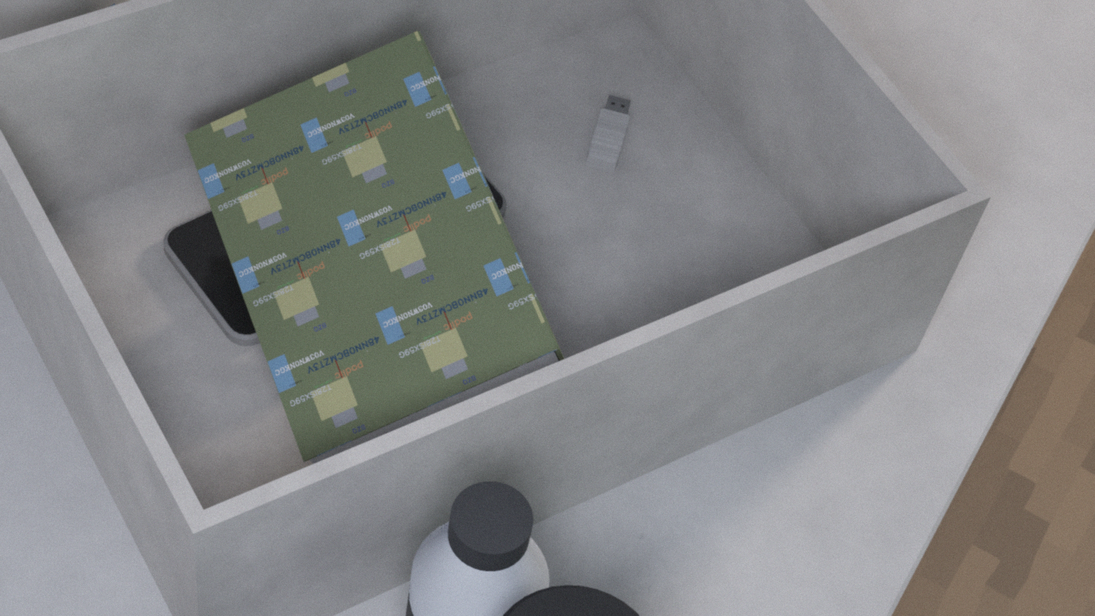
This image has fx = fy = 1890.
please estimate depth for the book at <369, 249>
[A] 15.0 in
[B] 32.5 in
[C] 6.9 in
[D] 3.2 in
[B] 32.5 in
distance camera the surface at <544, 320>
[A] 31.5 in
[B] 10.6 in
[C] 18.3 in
[A] 31.5 in
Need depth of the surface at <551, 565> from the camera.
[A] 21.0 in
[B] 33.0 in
[B] 33.0 in
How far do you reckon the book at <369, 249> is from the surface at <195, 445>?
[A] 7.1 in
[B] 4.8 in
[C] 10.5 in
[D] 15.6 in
[B] 4.8 in
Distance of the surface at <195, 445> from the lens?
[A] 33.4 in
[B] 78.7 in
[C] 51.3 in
[A] 33.4 in
